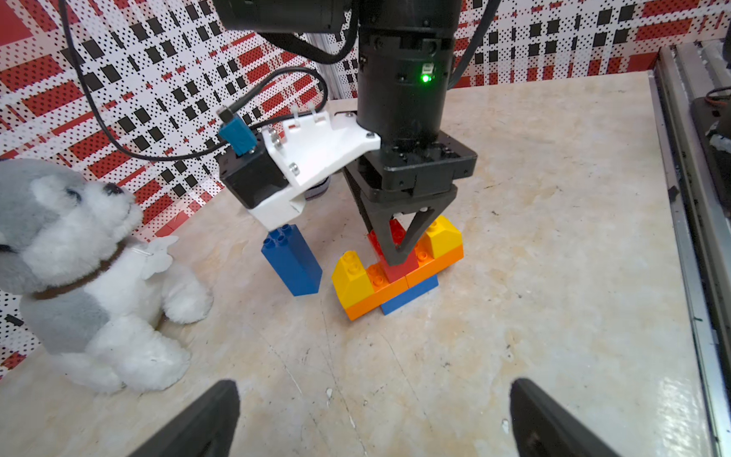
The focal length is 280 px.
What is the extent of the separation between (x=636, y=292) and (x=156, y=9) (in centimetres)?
77.7

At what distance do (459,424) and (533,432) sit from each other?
154mm

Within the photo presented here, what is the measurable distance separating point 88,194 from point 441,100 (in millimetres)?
314

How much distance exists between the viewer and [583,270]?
0.849 ft

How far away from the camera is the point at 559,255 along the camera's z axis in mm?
277

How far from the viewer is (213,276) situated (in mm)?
413

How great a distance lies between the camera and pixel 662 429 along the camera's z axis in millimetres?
173

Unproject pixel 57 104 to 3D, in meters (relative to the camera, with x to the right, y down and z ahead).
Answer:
(-0.456, -0.171, 0.430)

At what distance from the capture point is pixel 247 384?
0.277m

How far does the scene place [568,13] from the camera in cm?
53.1

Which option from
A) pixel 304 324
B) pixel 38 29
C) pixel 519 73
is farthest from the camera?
pixel 519 73

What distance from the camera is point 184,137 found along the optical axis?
22.87 inches

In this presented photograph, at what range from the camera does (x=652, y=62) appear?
513mm

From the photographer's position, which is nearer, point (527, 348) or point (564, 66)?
point (527, 348)

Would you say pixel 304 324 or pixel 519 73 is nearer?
pixel 304 324

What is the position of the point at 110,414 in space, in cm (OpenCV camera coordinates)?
(-26.8, 18.4, 30.0)

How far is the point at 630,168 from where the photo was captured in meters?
0.329

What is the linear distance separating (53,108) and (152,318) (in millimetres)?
355

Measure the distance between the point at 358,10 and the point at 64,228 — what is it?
11.16 inches

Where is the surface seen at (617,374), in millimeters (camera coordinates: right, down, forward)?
(182, 99, 199)

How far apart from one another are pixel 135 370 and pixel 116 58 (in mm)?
477

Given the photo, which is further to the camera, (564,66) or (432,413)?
(564,66)

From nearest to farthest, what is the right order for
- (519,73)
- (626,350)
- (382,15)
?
(382,15), (626,350), (519,73)
